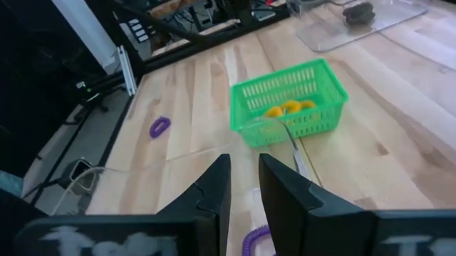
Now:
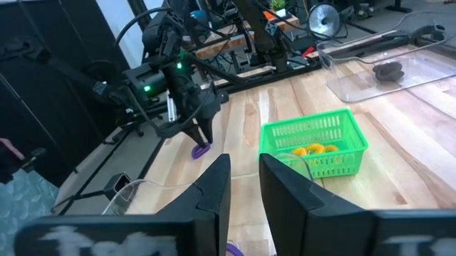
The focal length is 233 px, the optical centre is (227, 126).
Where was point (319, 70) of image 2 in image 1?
[287, 18]
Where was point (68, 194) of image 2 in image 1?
[35, 183]
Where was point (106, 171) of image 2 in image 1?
[74, 153]
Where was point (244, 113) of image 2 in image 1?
[210, 75]
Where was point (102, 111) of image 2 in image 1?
[56, 89]
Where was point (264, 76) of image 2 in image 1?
[228, 31]
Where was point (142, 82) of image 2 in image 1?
moved
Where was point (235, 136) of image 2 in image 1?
[203, 101]
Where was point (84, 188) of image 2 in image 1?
[52, 174]
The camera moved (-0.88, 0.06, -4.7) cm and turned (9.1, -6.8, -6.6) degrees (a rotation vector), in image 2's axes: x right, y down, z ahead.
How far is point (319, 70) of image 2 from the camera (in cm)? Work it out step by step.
In image 1: (287, 18)
Lens distortion: small
With the camera's turn undone = (287, 18) rotated by (-9.1, 6.8, 6.6) degrees = (323, 66)
Parallax in x = 323 - 319 = 4 px, too small to triangulate
Depth ≈ 71.9 cm
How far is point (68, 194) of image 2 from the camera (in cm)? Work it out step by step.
In image 1: (35, 183)
Lens distortion: small
With the camera's turn undone = (35, 183) rotated by (-9.1, 6.8, 6.6) degrees = (64, 197)
Parallax in x = 64 - 68 = -4 px, too small to triangulate
Depth ≈ 238.2 cm
